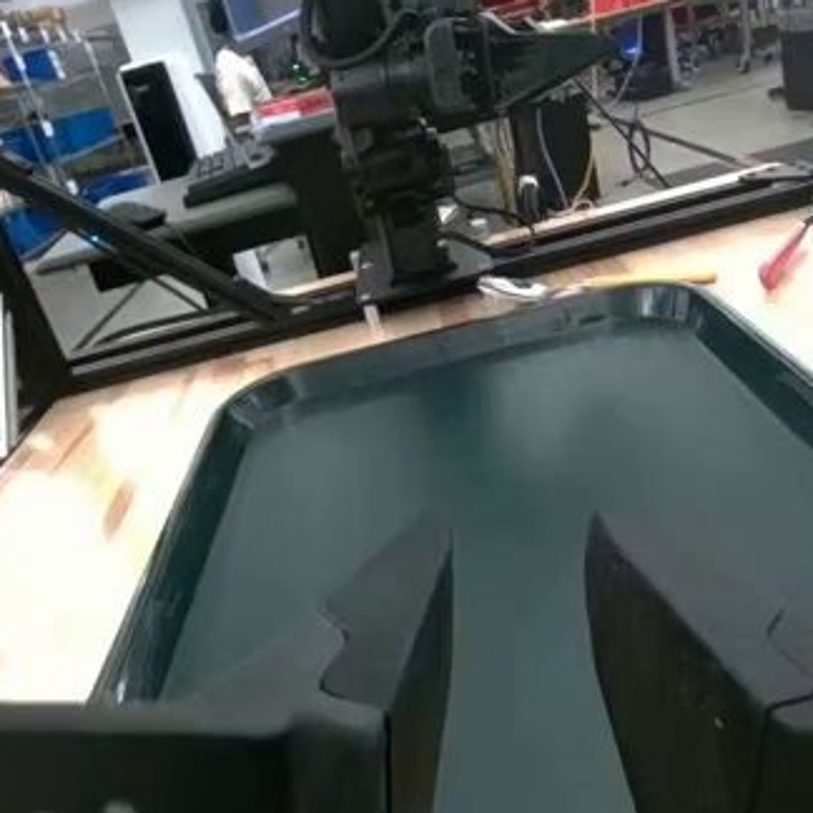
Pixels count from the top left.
the tray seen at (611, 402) from gripper fingertips (m): 0.388
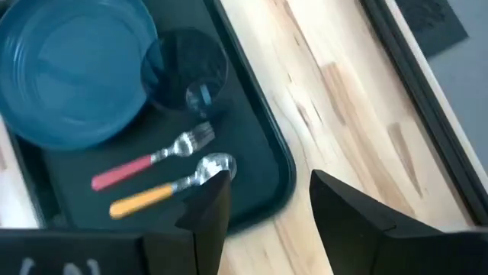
the fork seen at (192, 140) from gripper fingertips (m): 0.264
